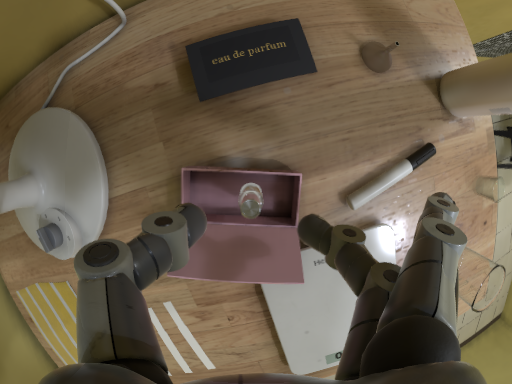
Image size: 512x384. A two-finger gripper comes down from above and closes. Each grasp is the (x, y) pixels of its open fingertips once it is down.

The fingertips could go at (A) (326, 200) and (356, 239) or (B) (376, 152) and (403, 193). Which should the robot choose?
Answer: B

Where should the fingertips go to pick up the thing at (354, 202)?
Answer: [[386, 158], [397, 187]]

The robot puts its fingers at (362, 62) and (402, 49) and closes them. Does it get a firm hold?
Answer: Yes

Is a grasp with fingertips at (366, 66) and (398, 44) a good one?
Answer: Yes

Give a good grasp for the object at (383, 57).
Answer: [[361, 38], [402, 70]]

